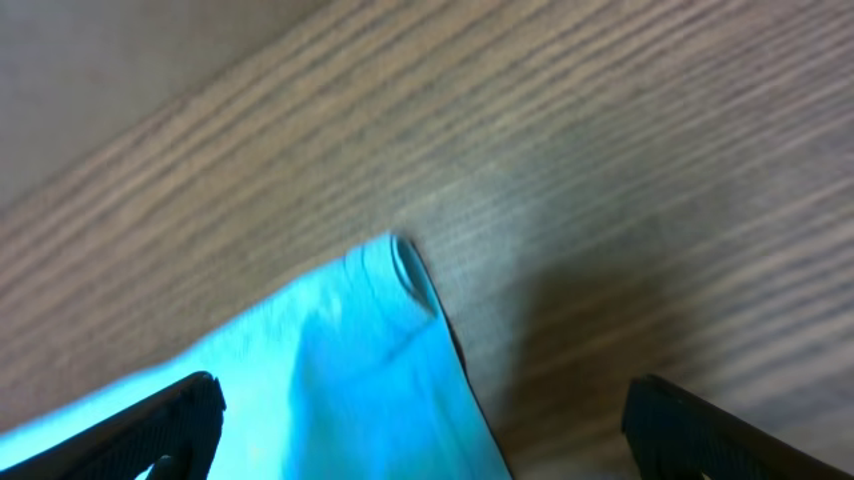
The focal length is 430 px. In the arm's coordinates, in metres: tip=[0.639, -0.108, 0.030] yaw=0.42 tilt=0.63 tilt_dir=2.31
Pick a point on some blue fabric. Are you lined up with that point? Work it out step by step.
Blue fabric: pixel (334, 362)
Where the gripper would land if lowered vertically: (447, 376)
Gap right in the image ~ -0.035 m
Gap up in the image ~ 0.002 m
Image right, in the arm's axes = (cos(yaw), sin(yaw)) = (cos(0.42), sin(0.42)) = (0.913, 0.408)
Image up, in the arm's axes = (-sin(yaw), cos(yaw)) = (-0.408, 0.913)
Move = gap right * image right + gap up * image up = -0.035 * (0.913, 0.408) + 0.002 * (-0.408, 0.913) = (-0.033, -0.012) m
Target = tip + move = (0.639, -0.108) + (-0.033, -0.012) = (0.606, -0.120) m
Length of the move = sqrt((-0.033)**2 + (-0.012)**2) = 0.035 m
Lined up (within 0.02 m)? 0.035 >= 0.02, so no
